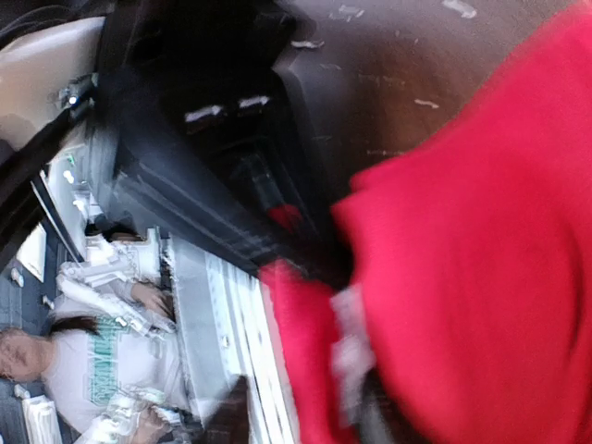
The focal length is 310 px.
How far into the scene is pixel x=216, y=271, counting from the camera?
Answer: 267 mm
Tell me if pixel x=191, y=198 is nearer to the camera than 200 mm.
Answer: Yes
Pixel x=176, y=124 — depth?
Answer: 74 mm
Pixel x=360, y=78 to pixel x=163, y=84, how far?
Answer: 65 mm
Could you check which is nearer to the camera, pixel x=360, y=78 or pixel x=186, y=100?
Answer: Pixel x=186, y=100
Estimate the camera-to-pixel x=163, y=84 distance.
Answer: 74 mm
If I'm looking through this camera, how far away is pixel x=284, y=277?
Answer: 91 mm
